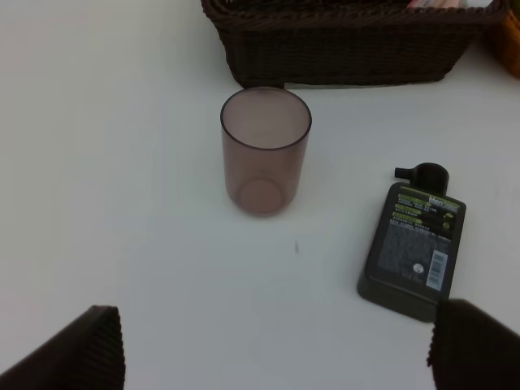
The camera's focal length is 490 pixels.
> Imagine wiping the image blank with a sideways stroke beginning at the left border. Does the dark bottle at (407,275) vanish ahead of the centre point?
No
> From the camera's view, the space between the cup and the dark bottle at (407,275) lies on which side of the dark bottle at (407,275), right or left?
Left
